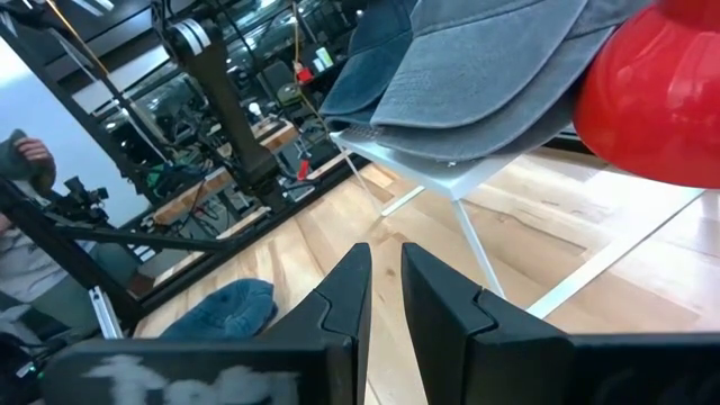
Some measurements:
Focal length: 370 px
<question>Need depth of the surface at (426,196) from the camera. Tell me briefly.</question>
<answer>About 56.5 cm from the camera.</answer>
<question>Need depth of the surface at (482,162) from the camera. Tell me briefly.</question>
<answer>About 23.5 cm from the camera.</answer>
<question>Need depth of the surface at (200,233) from the camera. Tell me briefly.</question>
<answer>About 180.7 cm from the camera.</answer>
<question>Need depth of the surface at (325,354) from the camera. Tell me briefly.</question>
<answer>About 3.4 cm from the camera.</answer>
<question>Need depth of the surface at (459,315) from the camera. Tell me briefly.</question>
<answer>About 6.6 cm from the camera.</answer>
